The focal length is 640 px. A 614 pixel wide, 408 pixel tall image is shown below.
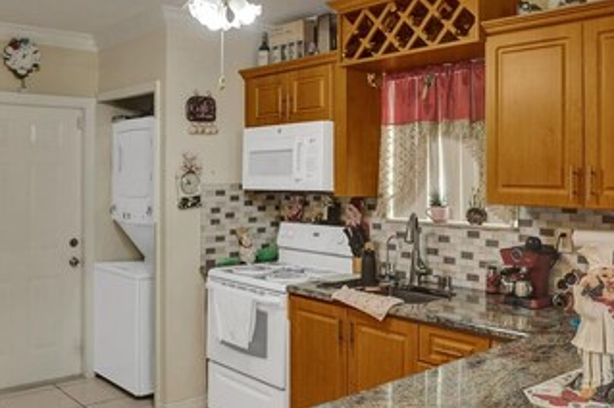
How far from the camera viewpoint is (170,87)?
4.10 m

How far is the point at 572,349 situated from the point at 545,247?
35.7 inches

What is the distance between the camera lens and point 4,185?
456cm

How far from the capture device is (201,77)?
14.0 ft

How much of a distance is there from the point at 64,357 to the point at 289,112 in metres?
2.60

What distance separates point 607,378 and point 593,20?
1.56 meters

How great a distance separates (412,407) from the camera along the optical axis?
1707 mm

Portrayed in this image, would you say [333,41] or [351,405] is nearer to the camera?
[351,405]

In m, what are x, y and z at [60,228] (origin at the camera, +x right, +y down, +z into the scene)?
(-1.86, 0.18, 4.83)

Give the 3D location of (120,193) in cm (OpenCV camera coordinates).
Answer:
(-138, -8, 473)

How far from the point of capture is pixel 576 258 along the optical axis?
3070mm

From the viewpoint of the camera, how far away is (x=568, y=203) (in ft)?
9.02

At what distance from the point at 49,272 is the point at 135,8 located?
82.0 inches

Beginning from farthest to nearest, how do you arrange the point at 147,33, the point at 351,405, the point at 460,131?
1. the point at 147,33
2. the point at 460,131
3. the point at 351,405

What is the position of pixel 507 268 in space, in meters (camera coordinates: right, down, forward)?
(0.98, 0.31, 3.19)

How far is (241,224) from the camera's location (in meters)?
4.50

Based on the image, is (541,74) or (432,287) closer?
(541,74)

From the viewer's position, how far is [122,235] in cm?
506

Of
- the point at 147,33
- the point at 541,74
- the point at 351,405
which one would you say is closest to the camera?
the point at 351,405

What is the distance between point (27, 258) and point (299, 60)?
98.1 inches

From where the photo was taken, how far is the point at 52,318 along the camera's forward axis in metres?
4.83

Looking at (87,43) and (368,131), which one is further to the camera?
(87,43)

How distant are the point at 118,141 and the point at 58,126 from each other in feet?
1.55
